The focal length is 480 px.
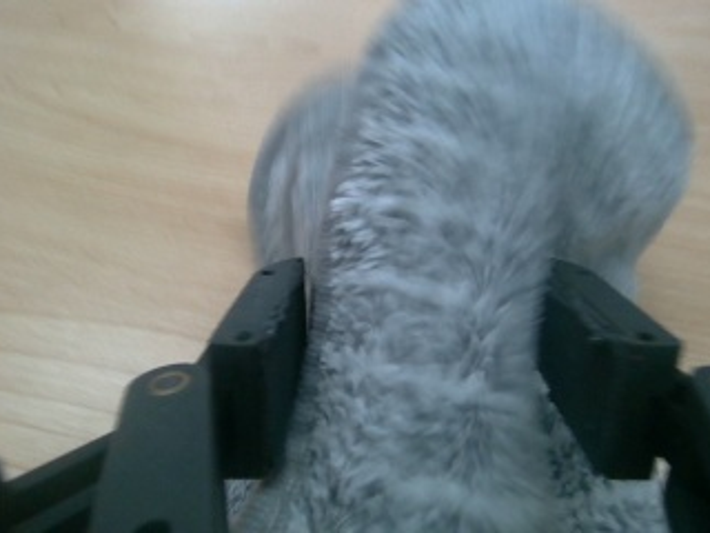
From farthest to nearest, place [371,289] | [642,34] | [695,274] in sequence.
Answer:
[642,34] → [695,274] → [371,289]

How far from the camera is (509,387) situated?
3.19 inches

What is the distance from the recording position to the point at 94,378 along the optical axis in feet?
0.43

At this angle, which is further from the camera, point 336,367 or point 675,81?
point 675,81

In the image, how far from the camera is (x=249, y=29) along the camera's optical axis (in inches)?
9.08

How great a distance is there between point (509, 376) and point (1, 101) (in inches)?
8.88

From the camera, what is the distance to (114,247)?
158 mm

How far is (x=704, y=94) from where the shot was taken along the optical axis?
200mm

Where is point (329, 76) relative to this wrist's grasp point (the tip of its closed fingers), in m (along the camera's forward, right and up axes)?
(0.097, -0.025, 0.088)

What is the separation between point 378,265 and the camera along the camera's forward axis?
0.09 meters

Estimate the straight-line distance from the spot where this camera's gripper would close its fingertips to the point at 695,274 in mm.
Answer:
101

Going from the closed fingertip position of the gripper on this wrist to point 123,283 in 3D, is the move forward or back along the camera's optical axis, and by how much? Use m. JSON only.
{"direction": "forward", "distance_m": 0.038}

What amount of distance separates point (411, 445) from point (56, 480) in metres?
0.05

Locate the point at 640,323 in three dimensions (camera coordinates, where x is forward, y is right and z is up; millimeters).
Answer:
(69, 42, -8)

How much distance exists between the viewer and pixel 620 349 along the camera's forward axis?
6.4 centimetres

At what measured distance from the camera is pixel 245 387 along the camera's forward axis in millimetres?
68

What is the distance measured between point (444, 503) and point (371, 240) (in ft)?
0.15

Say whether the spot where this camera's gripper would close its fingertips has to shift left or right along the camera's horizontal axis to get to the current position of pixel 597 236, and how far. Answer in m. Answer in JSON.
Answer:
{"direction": "right", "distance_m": 0.042}

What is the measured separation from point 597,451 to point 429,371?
0.03 m

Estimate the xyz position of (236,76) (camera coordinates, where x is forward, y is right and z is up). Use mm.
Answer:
(209, -51, 82)

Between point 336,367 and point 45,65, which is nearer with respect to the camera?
point 336,367

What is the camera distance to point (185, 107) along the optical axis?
198mm

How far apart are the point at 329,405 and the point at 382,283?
23 mm

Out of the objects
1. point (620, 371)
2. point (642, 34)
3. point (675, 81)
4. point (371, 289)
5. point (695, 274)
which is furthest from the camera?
point (642, 34)

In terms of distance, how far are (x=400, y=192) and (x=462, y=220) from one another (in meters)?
0.01

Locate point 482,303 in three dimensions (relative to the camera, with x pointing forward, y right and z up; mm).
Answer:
(83, 22, -6)

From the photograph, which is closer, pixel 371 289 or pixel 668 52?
pixel 371 289
